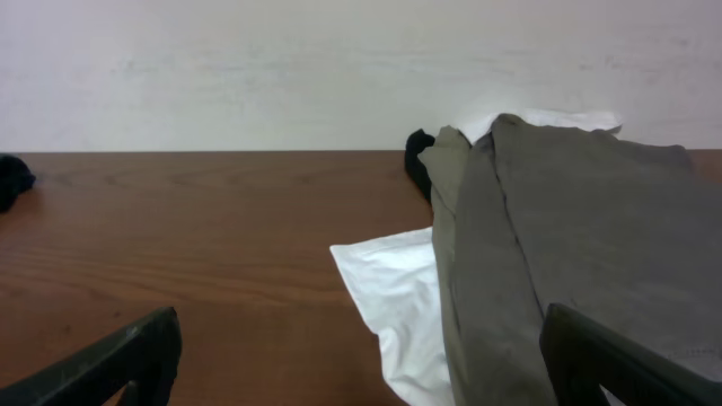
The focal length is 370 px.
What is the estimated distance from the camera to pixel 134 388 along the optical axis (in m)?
0.08

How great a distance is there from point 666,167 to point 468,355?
39.6 cm

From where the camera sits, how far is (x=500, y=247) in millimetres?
327

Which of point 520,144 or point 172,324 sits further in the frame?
point 520,144

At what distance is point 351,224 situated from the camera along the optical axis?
0.43 metres

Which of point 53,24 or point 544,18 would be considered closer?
point 544,18

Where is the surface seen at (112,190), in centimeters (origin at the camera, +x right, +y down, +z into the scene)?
(-36.1, -1.7, 53.5)

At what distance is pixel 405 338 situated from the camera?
0.946 feet

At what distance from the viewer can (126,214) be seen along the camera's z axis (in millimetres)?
474

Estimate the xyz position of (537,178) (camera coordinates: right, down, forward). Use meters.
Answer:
(0.206, -0.026, 0.418)

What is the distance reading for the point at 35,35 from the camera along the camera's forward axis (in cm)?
57.2

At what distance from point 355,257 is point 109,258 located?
10.60 inches

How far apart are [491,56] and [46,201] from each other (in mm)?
669

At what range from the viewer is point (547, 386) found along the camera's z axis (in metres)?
0.21

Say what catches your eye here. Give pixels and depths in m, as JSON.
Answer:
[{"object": "grey garment", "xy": [564, 248], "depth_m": 0.321}]

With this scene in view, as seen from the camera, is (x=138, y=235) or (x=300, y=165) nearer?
(x=138, y=235)

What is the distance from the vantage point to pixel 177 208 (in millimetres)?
482

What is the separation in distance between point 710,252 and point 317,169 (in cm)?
45.4
